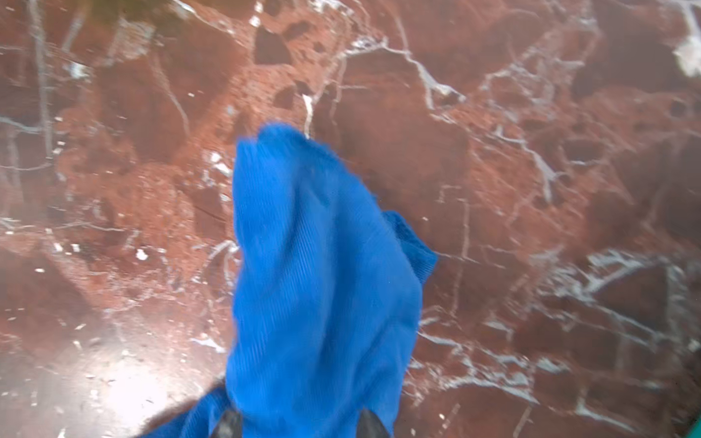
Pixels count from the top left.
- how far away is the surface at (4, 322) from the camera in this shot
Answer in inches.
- It's roughly 6.7 in from the lens.
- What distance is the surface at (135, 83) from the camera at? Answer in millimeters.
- 202 mm from the camera.
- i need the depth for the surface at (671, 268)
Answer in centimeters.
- The surface at (671, 268) sits about 23.3 cm away.
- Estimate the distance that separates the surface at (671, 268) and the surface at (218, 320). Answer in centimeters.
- ~27.1 cm
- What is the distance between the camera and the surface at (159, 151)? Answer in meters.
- I'd say 0.199 m.
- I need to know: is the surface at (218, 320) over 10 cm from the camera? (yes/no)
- yes
